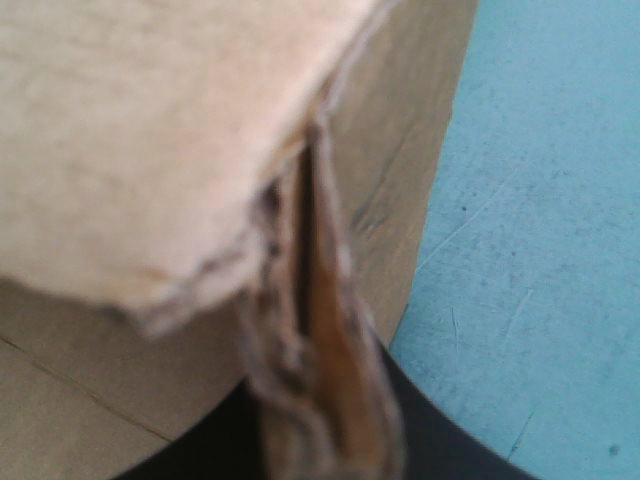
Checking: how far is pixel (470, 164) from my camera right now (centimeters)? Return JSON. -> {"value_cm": 25.1}
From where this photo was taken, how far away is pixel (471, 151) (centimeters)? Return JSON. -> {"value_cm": 25.3}
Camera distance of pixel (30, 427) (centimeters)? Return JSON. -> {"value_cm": 22.8}
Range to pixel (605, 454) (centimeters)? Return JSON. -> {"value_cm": 19.7}
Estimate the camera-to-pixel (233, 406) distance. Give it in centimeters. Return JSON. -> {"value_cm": 7.8}
